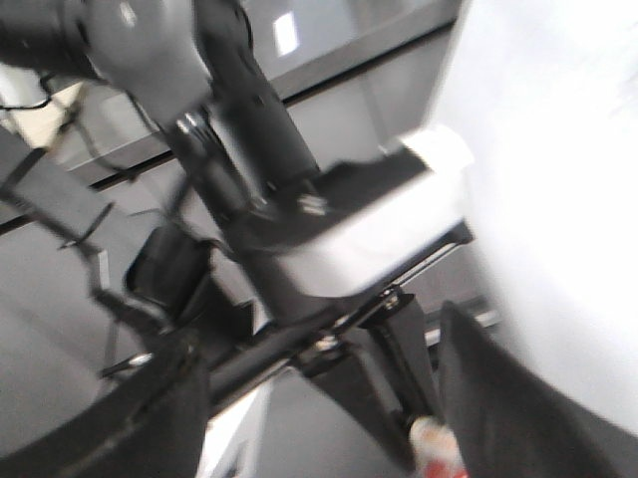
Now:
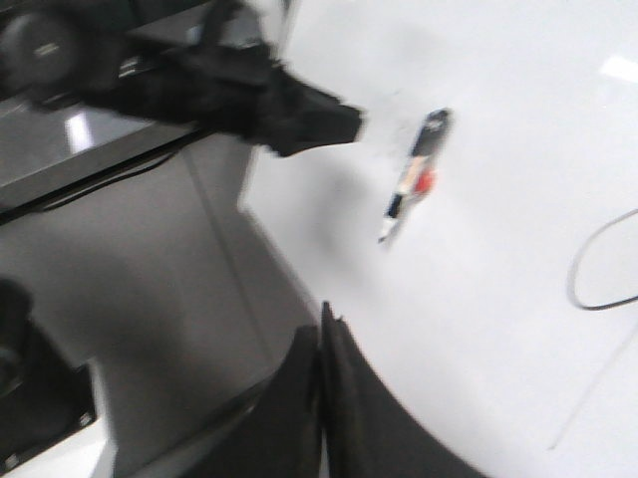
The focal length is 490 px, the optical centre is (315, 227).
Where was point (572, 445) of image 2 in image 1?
out of view
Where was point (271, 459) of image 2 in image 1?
on the gripper
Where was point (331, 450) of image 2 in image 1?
on the gripper
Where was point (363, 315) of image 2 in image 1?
[537, 308]
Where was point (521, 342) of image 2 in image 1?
out of view
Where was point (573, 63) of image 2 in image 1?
out of view
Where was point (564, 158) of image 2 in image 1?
out of view
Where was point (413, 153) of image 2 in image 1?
out of view
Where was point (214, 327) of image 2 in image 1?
hidden
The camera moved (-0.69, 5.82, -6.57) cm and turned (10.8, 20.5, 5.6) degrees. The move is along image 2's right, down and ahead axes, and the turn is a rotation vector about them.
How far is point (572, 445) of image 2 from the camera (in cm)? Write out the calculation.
Match in image 1: out of view, so can't triangulate
Depth by eye ≈ 36.1 cm
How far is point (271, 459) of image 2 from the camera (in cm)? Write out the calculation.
Match in image 1: it moves with the camera, so can't triangulate
Depth by eye ≈ 6.4 cm
